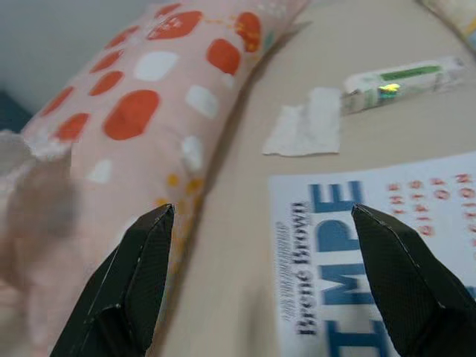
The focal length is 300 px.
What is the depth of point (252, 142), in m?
0.40
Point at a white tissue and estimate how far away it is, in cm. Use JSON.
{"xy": [306, 129], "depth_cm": 37.4}
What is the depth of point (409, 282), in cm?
7.5
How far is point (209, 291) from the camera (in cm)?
28.4
